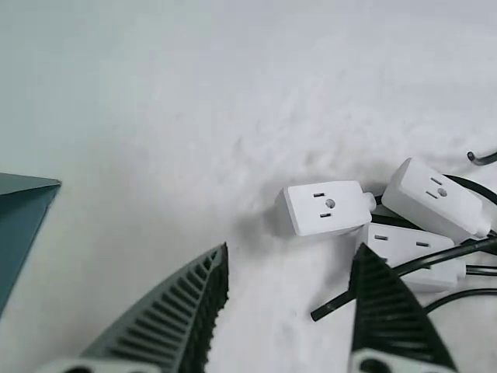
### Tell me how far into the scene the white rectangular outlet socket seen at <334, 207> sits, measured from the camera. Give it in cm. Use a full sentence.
In camera coordinates, the white rectangular outlet socket seen at <334, 207> has a depth of 17.0 cm.

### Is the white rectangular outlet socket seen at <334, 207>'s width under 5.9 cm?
Yep.

